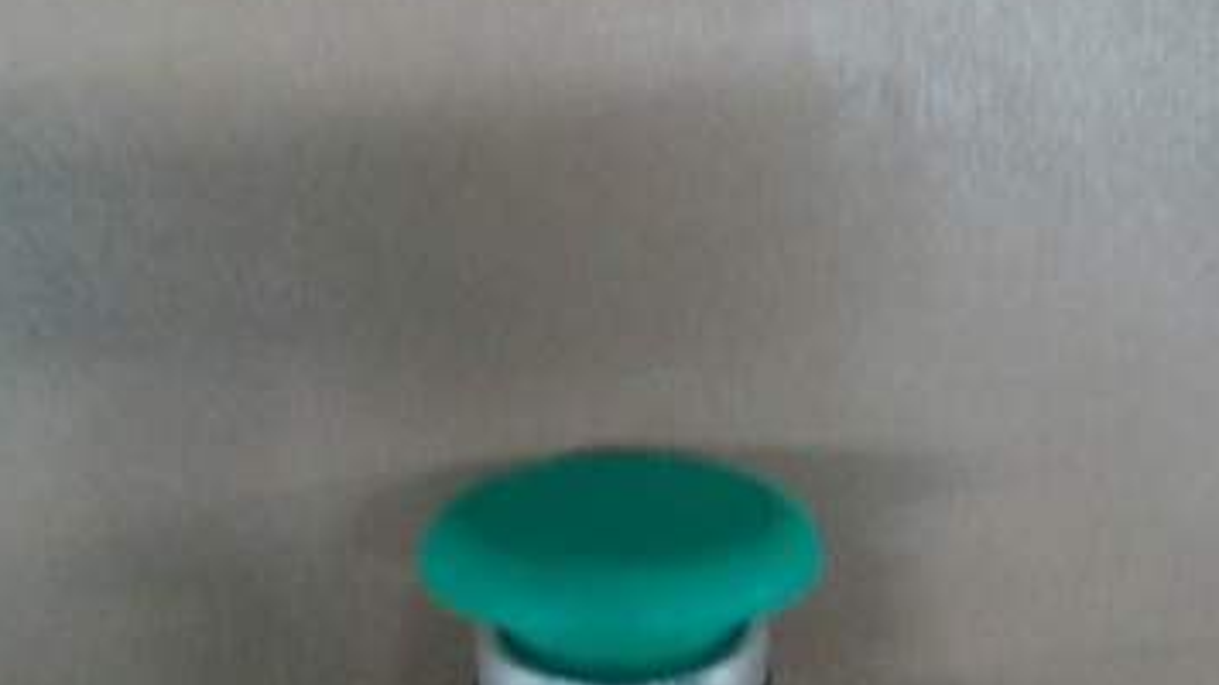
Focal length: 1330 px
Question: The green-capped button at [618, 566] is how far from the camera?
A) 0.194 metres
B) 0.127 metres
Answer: B

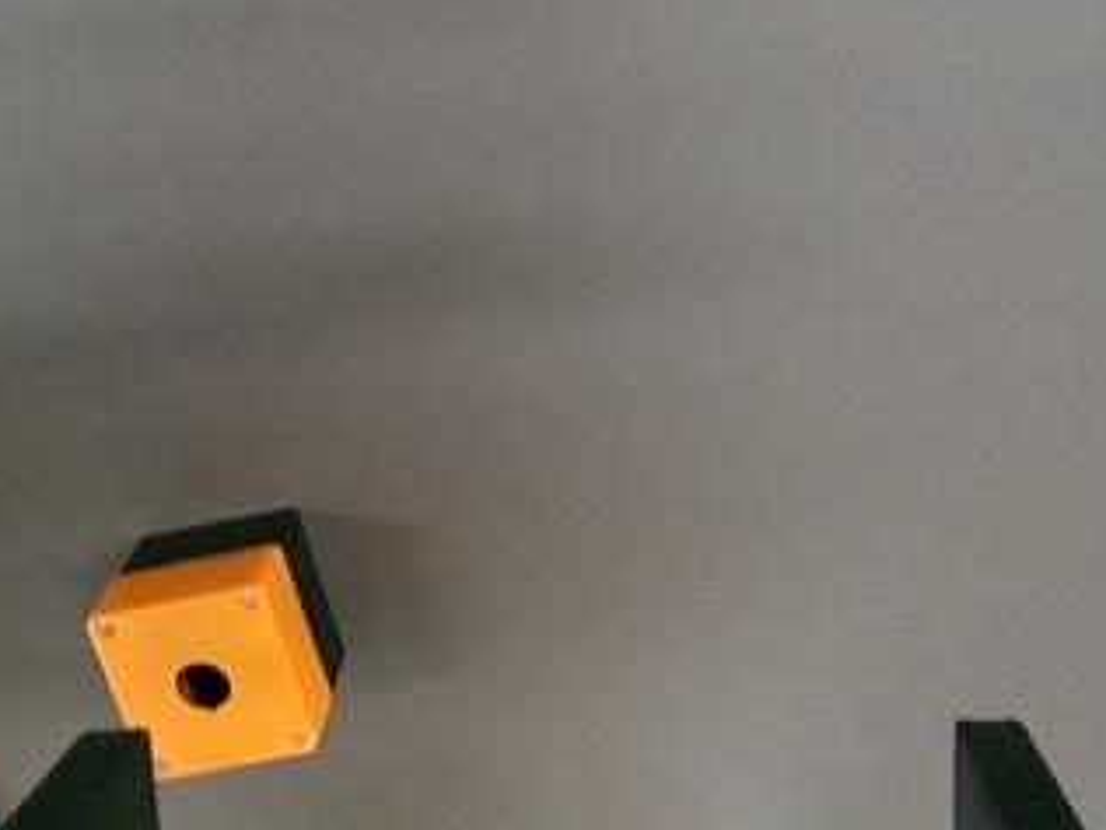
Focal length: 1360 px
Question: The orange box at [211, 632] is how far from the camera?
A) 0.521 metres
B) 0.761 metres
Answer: A

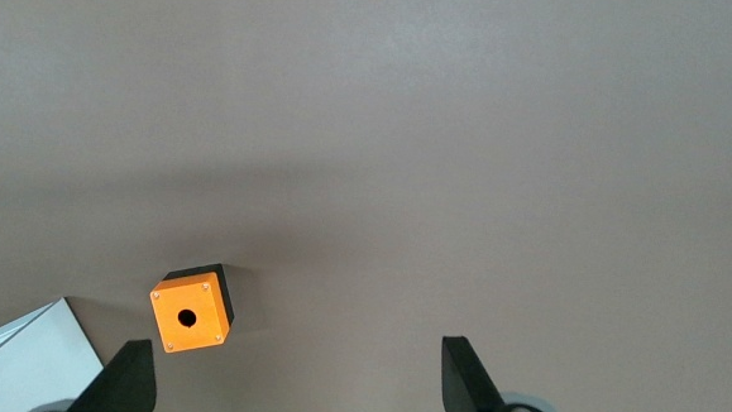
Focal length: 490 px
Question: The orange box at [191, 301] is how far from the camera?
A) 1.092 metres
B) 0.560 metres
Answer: B

